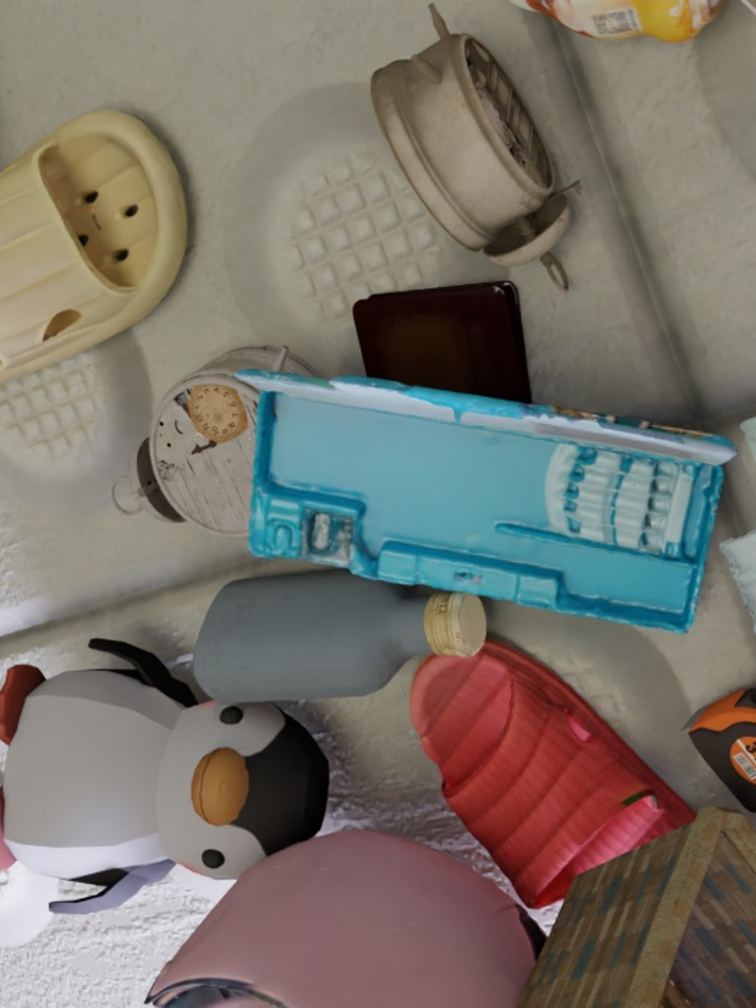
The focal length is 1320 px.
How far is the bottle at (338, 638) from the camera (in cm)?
72.0
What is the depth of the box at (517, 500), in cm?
62.5
